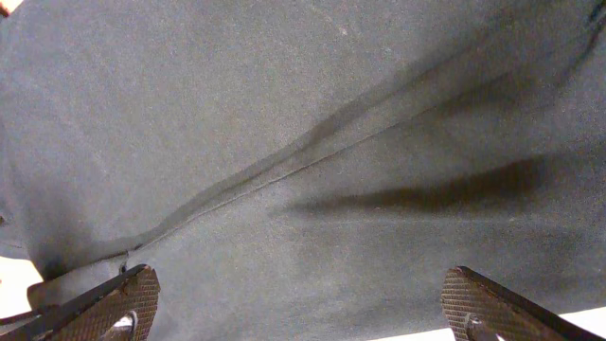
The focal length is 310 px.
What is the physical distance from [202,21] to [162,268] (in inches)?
8.65

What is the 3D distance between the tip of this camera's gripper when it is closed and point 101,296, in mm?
52

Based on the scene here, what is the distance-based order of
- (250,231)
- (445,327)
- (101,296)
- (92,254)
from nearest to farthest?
(101,296)
(445,327)
(250,231)
(92,254)

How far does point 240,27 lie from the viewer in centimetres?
18.0

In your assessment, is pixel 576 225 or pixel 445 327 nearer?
pixel 576 225

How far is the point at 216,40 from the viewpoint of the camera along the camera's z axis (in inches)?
7.45

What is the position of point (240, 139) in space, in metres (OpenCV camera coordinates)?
(-0.040, -0.020, 0.204)

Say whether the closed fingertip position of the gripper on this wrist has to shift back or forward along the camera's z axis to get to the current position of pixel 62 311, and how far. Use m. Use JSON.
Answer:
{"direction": "back", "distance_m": 0.031}

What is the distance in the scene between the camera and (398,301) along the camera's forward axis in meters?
0.191

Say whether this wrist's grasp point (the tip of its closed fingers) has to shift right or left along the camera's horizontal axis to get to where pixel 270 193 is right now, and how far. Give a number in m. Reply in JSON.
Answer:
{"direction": "left", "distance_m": 0.020}

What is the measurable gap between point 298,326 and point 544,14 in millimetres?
236

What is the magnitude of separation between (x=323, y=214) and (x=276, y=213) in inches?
1.34

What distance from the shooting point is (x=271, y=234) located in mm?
218

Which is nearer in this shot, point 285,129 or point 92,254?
point 285,129

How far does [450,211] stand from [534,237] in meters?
0.039

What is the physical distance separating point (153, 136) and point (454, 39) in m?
0.211

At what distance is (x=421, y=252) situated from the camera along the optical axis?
0.573 ft

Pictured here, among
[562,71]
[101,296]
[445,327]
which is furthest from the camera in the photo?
[445,327]

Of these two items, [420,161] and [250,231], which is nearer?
[420,161]

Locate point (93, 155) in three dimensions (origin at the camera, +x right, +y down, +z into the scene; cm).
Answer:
(-18.9, -1.2, 27.8)

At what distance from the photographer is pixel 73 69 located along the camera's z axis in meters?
0.254

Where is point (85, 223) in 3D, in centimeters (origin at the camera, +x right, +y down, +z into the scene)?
(-22.5, 5.6, 32.0)

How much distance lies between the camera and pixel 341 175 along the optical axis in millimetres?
181

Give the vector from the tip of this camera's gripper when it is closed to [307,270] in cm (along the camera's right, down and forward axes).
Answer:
(0.5, 3.5, 11.9)

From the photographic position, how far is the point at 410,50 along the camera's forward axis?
0.481ft

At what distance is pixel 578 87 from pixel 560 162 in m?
0.032

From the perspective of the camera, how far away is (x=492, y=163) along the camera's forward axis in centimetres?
14.6
